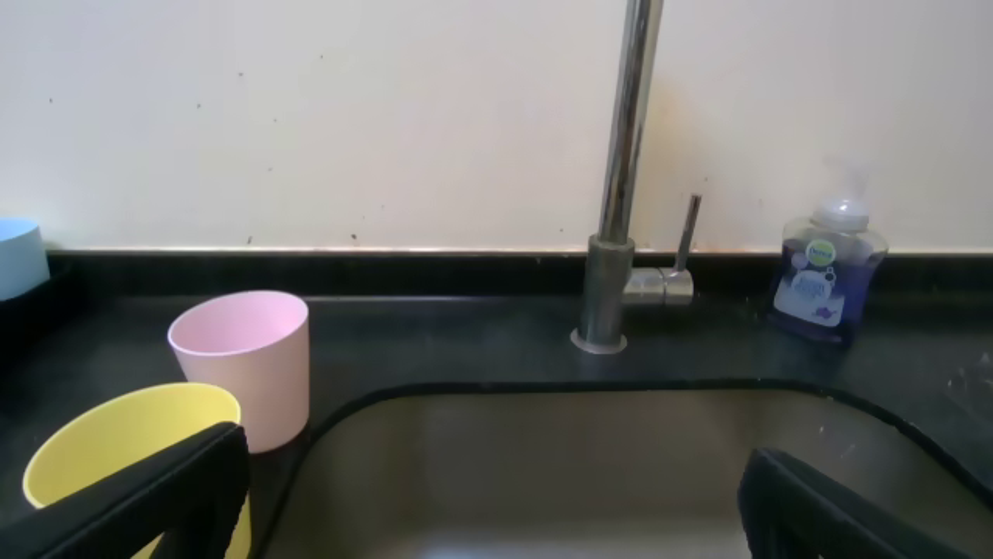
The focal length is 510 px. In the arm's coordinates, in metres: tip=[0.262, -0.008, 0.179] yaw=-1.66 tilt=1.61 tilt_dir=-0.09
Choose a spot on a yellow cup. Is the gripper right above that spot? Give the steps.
Yellow cup: at (131, 427)
Where the gripper would land: below the image
Offset right in the image ≈ -0.179 m
Offset up in the image ≈ 0.107 m
Image right, in the arm's axes = (cos(yaw), sin(yaw)) = (cos(-1.66), sin(-1.66)) = (-0.089, -0.996)
Image up, in the arm's axes = (-sin(yaw), cos(yaw)) = (0.996, -0.089)
Move = offset right × image right + offset up × image up = -0.179 × (-0.089, -0.996) + 0.107 × (0.996, -0.089) = (0.123, 0.169) m
Goal = tip + move = (0.262, -0.008) + (0.123, 0.169) = (0.385, 0.161) m
Distance to move = √(0.123² + 0.169²) = 0.209 m
Lined up (within 0.02 m)? 0.209 ≥ 0.02, so no
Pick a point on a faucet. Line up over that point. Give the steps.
Faucet: at (621, 173)
Where the gripper would land: below the image
Offset right in the image ≈ 0.087 m
Offset up in the image ≈ 0.297 m
Image right, in the arm's axes = (cos(yaw), sin(yaw)) = (cos(-1.66), sin(-1.66)) = (-0.089, -0.996)
Image up, in the arm's axes = (-sin(yaw), cos(yaw)) = (0.996, -0.089)
Move = offset right × image right + offset up × image up = 0.087 × (-0.089, -0.996) + 0.297 × (0.996, -0.089) = (0.288, -0.113) m
Goal = tip + move = (0.262, -0.008) + (0.288, -0.113) = (0.550, -0.121) m
Distance to move = √(0.288² + (-0.113)²) = 0.309 m
Lined up already (within 0.02 m)? 0.309 ≥ 0.02, so no
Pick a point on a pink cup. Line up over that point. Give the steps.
Pink cup: at (242, 365)
Where the gripper would land: below the image
Offset right in the image ≈ -0.144 m
Offset up in the image ≈ 0.152 m
Image right, in the arm's axes = (cos(yaw), sin(yaw)) = (cos(-1.66), sin(-1.66)) = (-0.089, -0.996)
Image up, in the arm's axes = (-sin(yaw), cos(yaw)) = (0.996, -0.089)
Move = offset right × image right + offset up × image up = -0.144 × (-0.089, -0.996) + 0.152 × (0.996, -0.089) = (0.164, 0.130) m
Goal = tip + move = (0.262, -0.008) + (0.164, 0.130) = (0.426, 0.122) m
Distance to move = √(0.164² + 0.130²) = 0.209 m
Lined up already (within 0.02 m)? 0.209 ≥ 0.02, so no
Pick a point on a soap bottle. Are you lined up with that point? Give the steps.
Soap bottle: at (833, 269)
Where the gripper would land: below the image
Offset right in the image ≈ 0.281 m
Offset up in the image ≈ 0.322 m
Image right, in the arm's axes = (cos(yaw), sin(yaw)) = (cos(-1.66), sin(-1.66)) = (-0.089, -0.996)
Image up, in the arm's axes = (-sin(yaw), cos(yaw)) = (0.996, -0.089)
Move = offset right × image right + offset up × image up = 0.281 × (-0.089, -0.996) + 0.322 × (0.996, -0.089) = (0.296, -0.309) m
Goal = tip + move = (0.262, -0.008) + (0.296, -0.309) = (0.558, -0.317) m
Distance to move = √(0.296² + (-0.309)²) = 0.428 m
Lined up (within 0.02 m)? 0.428 ≥ 0.02, so no
